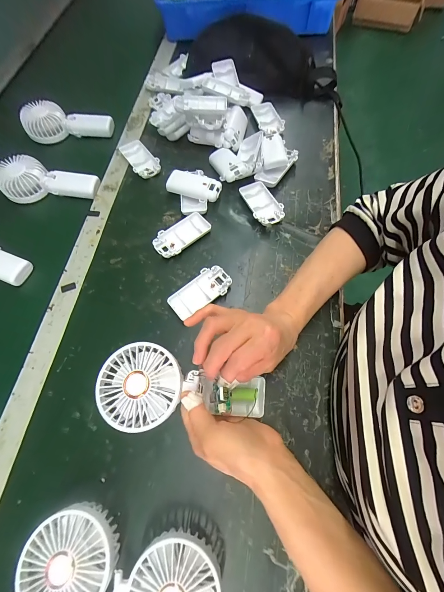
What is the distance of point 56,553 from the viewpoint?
0.246 m

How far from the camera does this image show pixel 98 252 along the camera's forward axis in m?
0.438

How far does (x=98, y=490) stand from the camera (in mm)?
302

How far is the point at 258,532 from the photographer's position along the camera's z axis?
284 millimetres

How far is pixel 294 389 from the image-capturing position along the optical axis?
0.336 m

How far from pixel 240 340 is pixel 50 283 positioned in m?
0.553

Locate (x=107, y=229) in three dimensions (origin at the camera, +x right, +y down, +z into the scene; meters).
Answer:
(-0.198, -0.116, 0.450)

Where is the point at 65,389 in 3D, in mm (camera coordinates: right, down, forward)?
(-209, 126, 348)

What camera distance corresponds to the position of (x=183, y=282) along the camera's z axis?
40.7 centimetres

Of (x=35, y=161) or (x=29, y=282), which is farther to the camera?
(x=29, y=282)

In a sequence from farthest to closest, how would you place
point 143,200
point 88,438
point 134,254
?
1. point 143,200
2. point 134,254
3. point 88,438

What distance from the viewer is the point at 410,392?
195mm

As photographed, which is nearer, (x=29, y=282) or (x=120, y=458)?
(x=120, y=458)

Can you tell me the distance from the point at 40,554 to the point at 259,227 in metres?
0.474

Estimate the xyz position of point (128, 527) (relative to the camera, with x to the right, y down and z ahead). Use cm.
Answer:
(-10.4, 25.7, 28.7)

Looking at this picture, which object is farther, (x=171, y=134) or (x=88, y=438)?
(x=171, y=134)

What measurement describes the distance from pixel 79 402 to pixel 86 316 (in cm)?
12.2

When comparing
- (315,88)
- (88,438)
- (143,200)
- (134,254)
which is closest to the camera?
(88,438)

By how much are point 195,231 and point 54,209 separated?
0.338 meters

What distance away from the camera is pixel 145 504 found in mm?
296

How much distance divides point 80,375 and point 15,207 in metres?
0.397

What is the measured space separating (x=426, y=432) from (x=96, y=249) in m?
0.473

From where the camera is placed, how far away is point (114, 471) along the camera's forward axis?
308 millimetres
